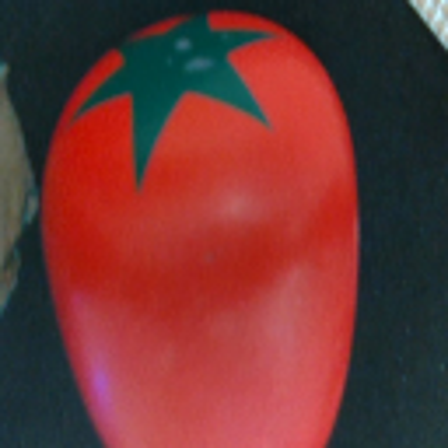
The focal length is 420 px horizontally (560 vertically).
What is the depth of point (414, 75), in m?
0.08
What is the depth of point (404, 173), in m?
0.09
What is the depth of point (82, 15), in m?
0.07
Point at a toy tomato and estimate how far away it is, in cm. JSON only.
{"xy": [201, 236], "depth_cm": 5.7}
